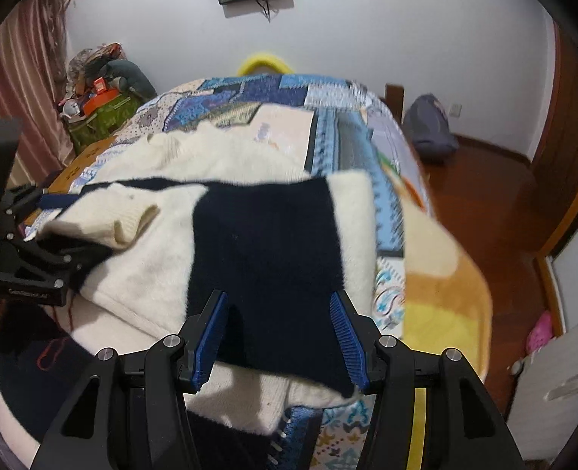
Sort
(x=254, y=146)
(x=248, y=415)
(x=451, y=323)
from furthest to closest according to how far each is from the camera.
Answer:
1. (x=254, y=146)
2. (x=451, y=323)
3. (x=248, y=415)

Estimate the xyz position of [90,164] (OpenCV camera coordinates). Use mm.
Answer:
(-711, -263, 587)

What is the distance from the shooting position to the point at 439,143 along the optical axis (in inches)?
37.99

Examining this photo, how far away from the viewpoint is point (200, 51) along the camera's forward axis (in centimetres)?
108.6

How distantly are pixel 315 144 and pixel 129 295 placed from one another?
0.221m

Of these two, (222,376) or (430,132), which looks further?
(430,132)

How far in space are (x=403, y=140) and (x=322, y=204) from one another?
0.357 meters

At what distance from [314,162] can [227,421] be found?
0.221 meters

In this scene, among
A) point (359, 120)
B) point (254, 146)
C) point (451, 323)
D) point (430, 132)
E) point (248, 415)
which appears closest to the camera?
point (248, 415)

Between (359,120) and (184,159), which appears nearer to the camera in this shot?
(184,159)

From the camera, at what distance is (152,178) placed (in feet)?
0.773

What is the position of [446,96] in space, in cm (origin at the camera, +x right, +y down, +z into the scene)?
(103.1, -89.6, 106.3)

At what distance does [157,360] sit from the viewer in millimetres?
60

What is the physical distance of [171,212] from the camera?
169 mm

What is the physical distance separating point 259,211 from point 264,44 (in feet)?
4.724

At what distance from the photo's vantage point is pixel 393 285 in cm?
14.5

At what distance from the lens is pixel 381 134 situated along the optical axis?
37.4 cm

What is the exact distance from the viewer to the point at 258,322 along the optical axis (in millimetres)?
122

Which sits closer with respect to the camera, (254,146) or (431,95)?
(254,146)

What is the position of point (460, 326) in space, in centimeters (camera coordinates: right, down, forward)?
(13.3, 6.9, 13.4)

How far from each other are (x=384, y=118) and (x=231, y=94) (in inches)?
16.86

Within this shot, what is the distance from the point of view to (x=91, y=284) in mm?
126

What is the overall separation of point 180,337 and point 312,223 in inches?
4.03
